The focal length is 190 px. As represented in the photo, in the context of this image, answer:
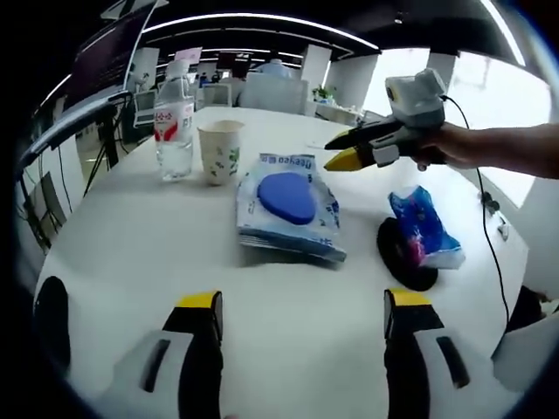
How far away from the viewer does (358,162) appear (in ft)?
0.744

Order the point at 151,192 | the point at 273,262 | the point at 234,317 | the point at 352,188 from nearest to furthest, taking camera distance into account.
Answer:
the point at 234,317
the point at 273,262
the point at 151,192
the point at 352,188

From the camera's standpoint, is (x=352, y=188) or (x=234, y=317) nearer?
(x=234, y=317)

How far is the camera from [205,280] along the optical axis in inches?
5.28

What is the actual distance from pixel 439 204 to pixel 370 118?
8.950 feet

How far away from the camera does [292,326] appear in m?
0.122

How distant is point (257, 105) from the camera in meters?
1.049

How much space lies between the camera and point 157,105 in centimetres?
15.3

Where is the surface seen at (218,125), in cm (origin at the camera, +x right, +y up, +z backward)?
(-11.6, 13.3, -23.3)

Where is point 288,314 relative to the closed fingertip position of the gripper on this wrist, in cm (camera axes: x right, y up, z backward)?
(-0.4, -2.7, -0.5)

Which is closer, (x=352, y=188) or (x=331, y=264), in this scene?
(x=331, y=264)

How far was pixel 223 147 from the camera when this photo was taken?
0.204 m

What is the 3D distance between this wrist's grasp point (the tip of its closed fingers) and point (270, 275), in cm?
3.6

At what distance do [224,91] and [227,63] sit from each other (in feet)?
3.828

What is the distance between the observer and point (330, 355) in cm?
10.6

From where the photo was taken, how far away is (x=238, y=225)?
164 millimetres

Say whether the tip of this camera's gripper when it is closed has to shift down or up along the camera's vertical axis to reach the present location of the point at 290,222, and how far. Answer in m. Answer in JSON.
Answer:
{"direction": "up", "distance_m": 0.043}

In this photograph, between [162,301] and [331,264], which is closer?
[162,301]

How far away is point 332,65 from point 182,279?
23.459 ft

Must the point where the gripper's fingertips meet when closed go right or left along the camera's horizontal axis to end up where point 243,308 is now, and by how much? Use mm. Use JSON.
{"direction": "left", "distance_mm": 39}

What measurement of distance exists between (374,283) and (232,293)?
135 millimetres

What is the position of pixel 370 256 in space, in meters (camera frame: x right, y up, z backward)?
(0.084, -0.047, -0.197)

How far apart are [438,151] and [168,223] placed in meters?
0.366

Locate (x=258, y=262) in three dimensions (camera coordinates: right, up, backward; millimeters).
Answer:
(-35, -43, -162)

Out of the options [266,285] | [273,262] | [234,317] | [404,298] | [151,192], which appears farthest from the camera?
[151,192]

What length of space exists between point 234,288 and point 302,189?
0.164 meters

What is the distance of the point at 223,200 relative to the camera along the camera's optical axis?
0.220m
